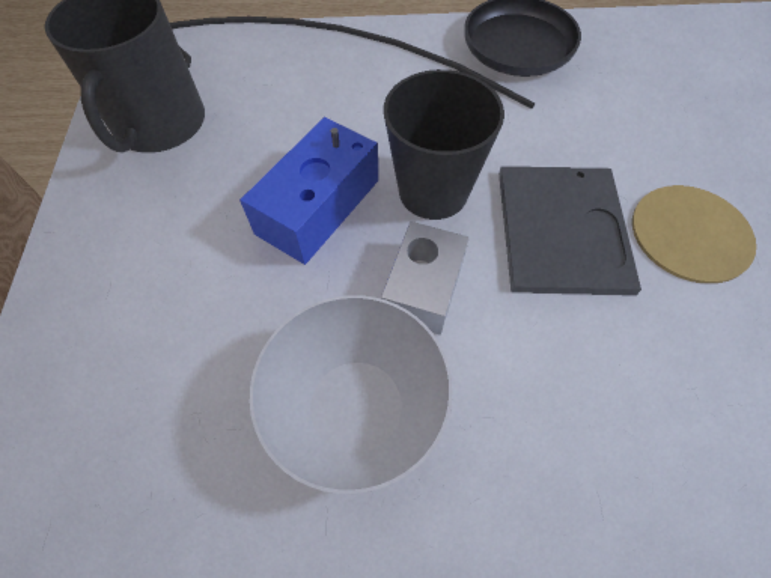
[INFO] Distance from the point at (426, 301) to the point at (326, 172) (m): 0.137
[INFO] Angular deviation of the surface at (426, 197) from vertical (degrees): 8
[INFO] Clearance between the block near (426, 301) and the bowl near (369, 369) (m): 0.016
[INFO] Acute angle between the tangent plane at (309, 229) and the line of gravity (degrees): 1
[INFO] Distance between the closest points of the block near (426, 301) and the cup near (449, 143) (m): 0.025
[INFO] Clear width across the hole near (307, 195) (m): 0.012
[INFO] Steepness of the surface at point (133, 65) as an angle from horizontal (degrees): 90
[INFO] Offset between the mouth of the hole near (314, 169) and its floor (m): 0.005
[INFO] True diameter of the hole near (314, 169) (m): 0.024
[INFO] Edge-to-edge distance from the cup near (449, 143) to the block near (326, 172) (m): 0.013
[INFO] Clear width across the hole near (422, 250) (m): 0.024
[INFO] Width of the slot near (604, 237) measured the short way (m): 0.028
